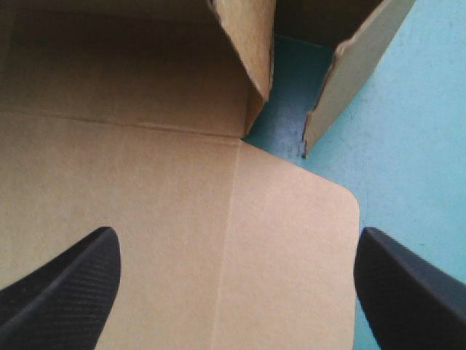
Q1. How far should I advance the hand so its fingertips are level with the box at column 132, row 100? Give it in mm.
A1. 211 millimetres.

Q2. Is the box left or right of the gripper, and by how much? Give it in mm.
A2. Left by 90 millimetres.

